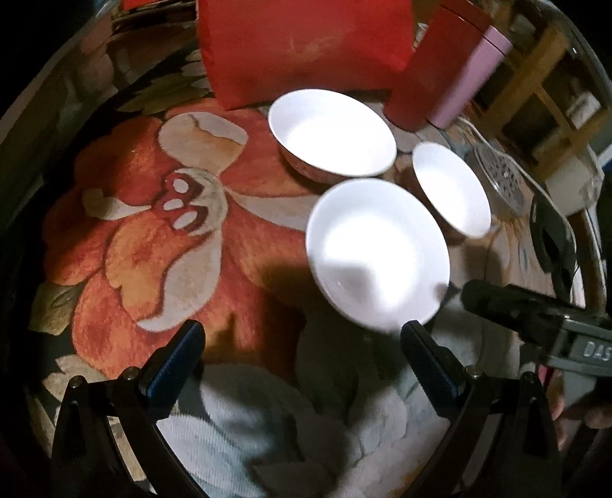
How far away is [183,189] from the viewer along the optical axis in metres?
0.183

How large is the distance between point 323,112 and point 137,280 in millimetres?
225

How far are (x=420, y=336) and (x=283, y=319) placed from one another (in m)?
0.101

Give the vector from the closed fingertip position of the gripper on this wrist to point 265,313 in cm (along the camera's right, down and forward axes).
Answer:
(-2.9, 0.7, 3.4)

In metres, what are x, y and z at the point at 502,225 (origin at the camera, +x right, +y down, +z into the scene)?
(0.302, -0.045, 0.265)

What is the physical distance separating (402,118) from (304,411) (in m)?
0.350

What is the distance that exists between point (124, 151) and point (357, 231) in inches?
10.10

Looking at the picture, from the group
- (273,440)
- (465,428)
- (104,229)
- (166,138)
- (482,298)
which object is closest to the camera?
(465,428)

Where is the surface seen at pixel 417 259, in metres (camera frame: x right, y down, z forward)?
(0.088, 0.003, 0.170)

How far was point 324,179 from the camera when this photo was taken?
18.2 centimetres

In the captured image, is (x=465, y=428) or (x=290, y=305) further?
(x=290, y=305)

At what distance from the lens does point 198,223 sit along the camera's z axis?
0.176 metres

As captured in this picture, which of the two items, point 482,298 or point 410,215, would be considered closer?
point 482,298

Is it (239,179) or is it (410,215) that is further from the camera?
(239,179)

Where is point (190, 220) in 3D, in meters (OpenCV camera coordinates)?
(-0.094, -0.028, 0.176)

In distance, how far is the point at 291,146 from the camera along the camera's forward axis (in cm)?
20.0

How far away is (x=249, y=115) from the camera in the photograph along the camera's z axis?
0.229m

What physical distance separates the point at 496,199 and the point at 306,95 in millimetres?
285

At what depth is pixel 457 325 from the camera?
0.193m

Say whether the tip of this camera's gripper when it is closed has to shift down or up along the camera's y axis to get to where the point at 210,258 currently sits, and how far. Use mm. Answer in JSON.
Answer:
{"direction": "up", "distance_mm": 33}

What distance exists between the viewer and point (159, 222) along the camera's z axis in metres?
0.169

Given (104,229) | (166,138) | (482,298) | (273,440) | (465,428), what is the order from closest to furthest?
(465,428), (482,298), (273,440), (104,229), (166,138)

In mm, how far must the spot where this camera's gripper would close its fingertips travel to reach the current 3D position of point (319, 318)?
44

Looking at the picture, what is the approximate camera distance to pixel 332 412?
14.8cm

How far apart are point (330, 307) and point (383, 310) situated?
0.041 m

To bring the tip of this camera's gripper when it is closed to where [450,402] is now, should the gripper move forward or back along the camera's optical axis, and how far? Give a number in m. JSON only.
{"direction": "back", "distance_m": 0.072}

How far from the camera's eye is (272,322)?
0.536ft
